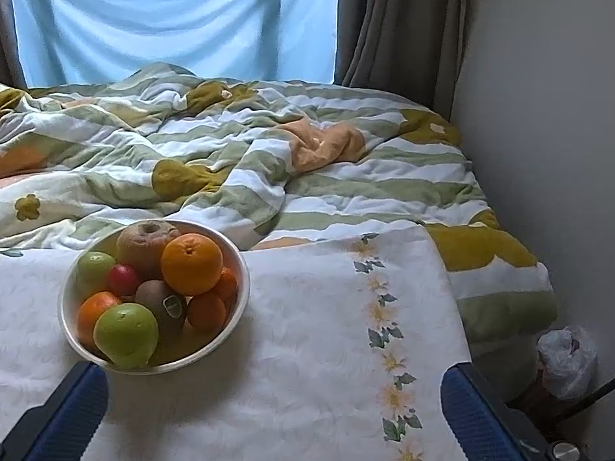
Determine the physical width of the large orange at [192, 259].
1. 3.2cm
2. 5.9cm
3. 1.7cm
2. 5.9cm

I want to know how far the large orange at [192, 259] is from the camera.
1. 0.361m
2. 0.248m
1. 0.361m

